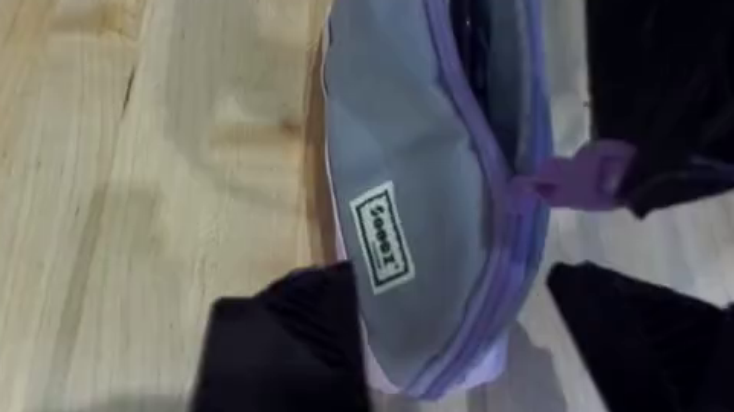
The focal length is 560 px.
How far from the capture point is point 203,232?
259mm

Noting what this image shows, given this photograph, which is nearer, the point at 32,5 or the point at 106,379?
the point at 106,379

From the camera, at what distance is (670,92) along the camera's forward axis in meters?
0.120

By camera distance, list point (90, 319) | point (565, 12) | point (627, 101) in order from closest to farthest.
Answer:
point (627, 101), point (90, 319), point (565, 12)

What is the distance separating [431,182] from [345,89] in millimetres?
65

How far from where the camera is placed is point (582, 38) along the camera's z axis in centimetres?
35.6

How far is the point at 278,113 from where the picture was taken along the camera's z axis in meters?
0.293

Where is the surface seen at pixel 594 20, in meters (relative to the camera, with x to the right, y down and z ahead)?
(0.055, -0.045, 0.142)

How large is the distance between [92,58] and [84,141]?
0.049 meters

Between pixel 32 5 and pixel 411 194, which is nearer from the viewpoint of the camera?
pixel 411 194

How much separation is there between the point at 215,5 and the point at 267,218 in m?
0.133

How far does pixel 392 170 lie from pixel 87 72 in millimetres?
176

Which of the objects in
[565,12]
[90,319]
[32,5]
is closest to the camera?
[90,319]

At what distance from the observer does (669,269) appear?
300 millimetres

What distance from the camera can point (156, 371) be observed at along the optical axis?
0.752 ft

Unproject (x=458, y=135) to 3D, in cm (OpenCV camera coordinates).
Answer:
(3.1, -2.4, 19.7)

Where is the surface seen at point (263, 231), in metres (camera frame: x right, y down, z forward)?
(-0.050, 0.012, 0.265)

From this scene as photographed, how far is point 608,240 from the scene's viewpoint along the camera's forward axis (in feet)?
0.983

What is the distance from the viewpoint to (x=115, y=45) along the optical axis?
0.291 metres

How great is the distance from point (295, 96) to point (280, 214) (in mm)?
69

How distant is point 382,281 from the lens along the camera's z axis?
21.1 centimetres

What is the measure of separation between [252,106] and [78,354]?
147 millimetres

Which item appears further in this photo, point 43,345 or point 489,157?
point 43,345
